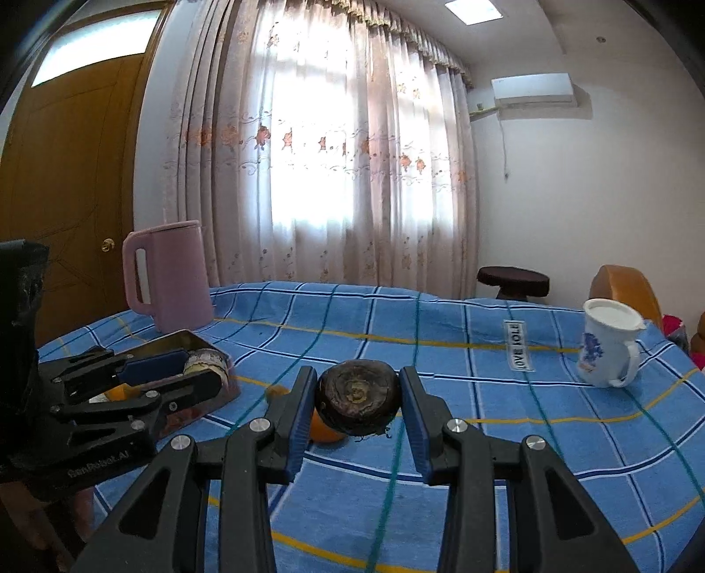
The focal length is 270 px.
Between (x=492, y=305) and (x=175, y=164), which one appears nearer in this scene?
(x=492, y=305)

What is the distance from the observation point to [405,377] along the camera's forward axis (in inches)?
4.15

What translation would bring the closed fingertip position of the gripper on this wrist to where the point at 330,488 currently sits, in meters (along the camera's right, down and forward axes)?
(-0.020, 0.103, 0.040)

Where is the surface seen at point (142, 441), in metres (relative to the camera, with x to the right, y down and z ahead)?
(-0.085, 0.055, 0.072)

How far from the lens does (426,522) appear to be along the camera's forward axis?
0.134m

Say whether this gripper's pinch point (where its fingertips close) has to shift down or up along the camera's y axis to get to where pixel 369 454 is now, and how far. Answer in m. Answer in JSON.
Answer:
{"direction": "down", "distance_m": 0.091}

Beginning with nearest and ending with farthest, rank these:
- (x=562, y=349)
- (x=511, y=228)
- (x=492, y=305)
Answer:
(x=562, y=349), (x=492, y=305), (x=511, y=228)

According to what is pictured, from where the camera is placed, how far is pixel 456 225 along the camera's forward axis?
2.074 meters

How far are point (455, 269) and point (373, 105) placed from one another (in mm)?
1451

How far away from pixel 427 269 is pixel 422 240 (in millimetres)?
271

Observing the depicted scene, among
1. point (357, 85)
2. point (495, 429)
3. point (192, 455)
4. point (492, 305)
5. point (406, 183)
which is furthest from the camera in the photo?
point (406, 183)

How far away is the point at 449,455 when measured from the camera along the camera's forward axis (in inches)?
2.60

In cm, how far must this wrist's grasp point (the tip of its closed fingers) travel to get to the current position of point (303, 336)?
31.8

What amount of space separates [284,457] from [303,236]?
52.94 inches

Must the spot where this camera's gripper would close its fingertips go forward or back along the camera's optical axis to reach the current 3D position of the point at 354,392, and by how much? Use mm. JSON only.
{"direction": "back", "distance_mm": 23}

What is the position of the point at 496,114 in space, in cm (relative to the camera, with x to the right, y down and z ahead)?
(135.2, -181.3, 185.7)

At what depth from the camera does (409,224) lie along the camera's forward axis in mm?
1755

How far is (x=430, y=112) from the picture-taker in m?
1.691

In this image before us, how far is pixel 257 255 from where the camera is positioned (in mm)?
1152

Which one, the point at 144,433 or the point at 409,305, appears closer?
the point at 144,433

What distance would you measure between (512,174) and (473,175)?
394 mm

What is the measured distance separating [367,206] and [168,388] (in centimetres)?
145.0

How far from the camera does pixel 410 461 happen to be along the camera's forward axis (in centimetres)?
19.3

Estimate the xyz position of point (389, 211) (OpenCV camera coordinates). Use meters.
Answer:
(0.207, -0.563, 1.581)

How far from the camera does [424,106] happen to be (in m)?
1.619

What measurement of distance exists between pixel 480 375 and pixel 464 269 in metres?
2.174
